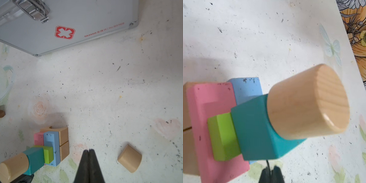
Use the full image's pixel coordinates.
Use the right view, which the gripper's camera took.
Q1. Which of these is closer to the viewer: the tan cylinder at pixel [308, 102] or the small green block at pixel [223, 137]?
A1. the tan cylinder

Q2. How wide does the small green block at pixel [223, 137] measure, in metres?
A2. about 0.016 metres

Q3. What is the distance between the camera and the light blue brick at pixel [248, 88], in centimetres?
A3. about 13.6 centimetres

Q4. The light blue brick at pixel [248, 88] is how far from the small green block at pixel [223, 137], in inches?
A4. about 1.9 inches

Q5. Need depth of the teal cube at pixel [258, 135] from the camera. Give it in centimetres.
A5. about 8.7 centimetres

